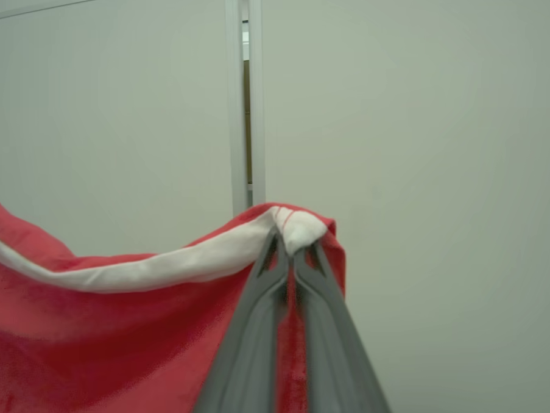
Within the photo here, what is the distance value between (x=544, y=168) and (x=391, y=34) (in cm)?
44.5

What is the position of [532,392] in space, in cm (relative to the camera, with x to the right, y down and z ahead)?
(58.8, 42.5, 64.0)

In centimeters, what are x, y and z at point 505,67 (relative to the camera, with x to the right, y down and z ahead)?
(50.3, -30.3, 62.8)

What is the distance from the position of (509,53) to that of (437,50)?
0.153 metres

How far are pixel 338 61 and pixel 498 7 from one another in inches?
14.34

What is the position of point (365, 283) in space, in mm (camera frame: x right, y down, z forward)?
(212, 181, 695)

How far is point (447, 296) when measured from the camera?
664mm

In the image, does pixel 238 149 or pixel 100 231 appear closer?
pixel 238 149

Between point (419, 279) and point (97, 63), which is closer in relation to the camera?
point (419, 279)

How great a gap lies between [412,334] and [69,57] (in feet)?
3.669

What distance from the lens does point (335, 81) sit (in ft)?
2.261

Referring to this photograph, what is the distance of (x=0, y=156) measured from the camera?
0.849 meters

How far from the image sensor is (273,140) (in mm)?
719

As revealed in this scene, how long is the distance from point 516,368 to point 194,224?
2.720 ft

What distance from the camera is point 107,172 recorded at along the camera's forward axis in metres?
0.804

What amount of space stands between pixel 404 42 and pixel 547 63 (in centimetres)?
31.0

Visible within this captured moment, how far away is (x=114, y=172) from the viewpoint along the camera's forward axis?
0.801m

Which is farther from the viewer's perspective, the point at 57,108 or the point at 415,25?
the point at 57,108

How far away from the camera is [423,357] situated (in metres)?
0.678

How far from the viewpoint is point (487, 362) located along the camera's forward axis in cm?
65.4

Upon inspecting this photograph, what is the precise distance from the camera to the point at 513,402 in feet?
2.125
